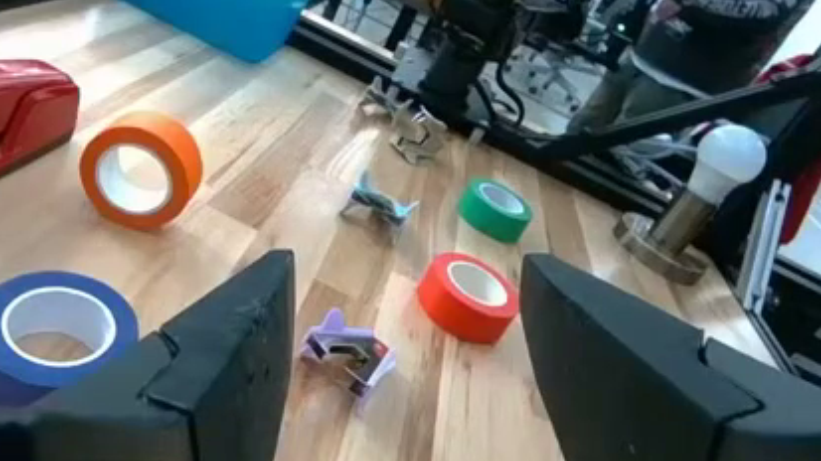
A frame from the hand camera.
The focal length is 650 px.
the depth move for the green tape roll located at column 495, row 211 to reach the orange roll located at column 138, row 203, relative to the camera, is closer
Horizontal move in the image needed to bring the green tape roll located at column 495, row 211 to the orange roll located at column 138, row 203: left.
